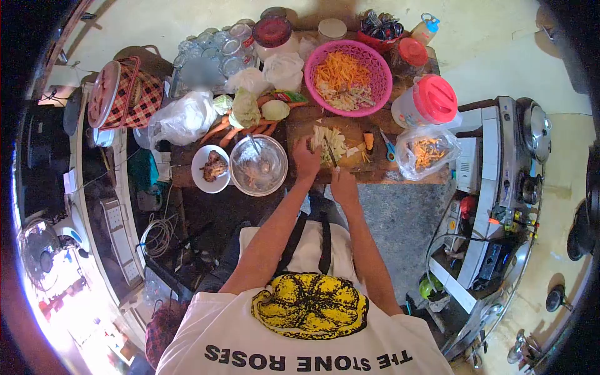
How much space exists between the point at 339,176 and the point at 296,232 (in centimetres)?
18.6

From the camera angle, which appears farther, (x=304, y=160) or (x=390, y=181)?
(x=390, y=181)

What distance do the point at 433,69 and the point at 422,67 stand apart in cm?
16.2

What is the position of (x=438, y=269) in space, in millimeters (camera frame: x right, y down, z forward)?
(1144, 714, 1290)

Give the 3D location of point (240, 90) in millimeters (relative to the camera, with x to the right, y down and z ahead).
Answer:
(-189, -274, 464)

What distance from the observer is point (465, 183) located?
1.179 m

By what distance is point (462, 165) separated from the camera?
119.3 cm

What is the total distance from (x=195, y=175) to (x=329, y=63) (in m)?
0.571

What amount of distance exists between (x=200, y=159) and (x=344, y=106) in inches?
19.69

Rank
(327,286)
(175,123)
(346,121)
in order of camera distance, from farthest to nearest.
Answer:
(346,121), (175,123), (327,286)

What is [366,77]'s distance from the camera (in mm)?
548

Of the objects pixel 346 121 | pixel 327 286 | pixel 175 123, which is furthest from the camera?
pixel 346 121

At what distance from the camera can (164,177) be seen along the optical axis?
3.717 feet

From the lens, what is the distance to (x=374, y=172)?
599 millimetres

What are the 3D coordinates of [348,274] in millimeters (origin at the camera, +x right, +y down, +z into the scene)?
(91, 191, 392)

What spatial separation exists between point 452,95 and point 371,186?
3.368 ft

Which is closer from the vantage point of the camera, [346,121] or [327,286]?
[327,286]

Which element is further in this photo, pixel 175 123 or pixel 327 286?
pixel 175 123

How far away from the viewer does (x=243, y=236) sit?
0.499 meters

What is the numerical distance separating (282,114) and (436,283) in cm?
178.4

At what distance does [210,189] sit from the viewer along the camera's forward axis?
23.23 inches

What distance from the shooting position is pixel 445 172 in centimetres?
58.9

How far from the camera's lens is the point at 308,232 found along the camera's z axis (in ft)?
1.558
